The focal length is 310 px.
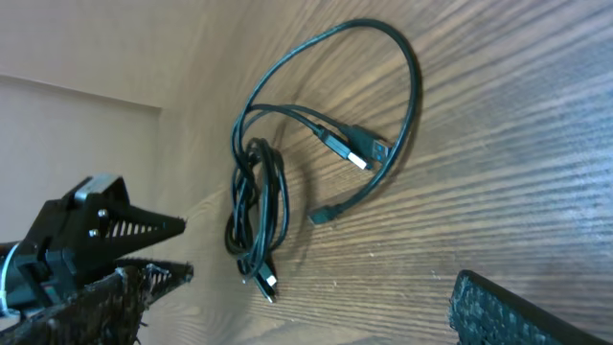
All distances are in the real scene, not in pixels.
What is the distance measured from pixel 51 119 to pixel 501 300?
104.3cm

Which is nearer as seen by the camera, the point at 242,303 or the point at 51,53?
the point at 242,303

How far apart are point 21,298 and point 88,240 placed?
0.200 ft

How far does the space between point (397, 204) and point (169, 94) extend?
32.33 inches

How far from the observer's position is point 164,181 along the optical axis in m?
0.801

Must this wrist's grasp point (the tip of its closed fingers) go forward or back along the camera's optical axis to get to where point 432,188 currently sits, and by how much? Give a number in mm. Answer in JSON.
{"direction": "forward", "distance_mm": 66}

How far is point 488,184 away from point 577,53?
58 mm

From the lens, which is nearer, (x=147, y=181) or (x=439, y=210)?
(x=439, y=210)

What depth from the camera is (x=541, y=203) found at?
0.121 m

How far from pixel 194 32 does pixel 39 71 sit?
40.8cm

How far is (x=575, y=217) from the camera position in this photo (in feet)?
0.367

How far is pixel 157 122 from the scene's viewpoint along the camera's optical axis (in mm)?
965

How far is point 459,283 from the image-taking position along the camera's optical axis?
92 mm

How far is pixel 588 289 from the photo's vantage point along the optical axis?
10.8 centimetres

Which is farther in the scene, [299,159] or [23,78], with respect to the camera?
[23,78]

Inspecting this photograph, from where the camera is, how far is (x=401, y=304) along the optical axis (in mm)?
171

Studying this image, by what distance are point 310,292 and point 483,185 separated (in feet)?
0.504

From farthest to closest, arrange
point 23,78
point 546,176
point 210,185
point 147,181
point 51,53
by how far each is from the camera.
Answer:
point 147,181, point 23,78, point 51,53, point 210,185, point 546,176

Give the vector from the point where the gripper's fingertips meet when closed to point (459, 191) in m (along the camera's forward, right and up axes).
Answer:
(0.054, 0.075, 0.025)

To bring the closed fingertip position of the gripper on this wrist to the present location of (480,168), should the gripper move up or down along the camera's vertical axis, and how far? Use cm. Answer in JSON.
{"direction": "up", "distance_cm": 3.6}

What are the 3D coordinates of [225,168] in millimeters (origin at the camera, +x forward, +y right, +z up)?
(422, -106, 4)

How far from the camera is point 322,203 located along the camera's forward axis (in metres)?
0.237

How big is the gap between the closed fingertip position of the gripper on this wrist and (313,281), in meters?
0.153

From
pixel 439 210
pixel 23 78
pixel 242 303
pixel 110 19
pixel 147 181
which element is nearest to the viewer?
pixel 439 210

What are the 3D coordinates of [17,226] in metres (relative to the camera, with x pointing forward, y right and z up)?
(0.736, -0.684, -0.133)

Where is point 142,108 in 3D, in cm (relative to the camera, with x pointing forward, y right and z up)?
(94.8, -49.5, 19.0)

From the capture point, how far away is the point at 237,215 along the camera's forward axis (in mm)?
314
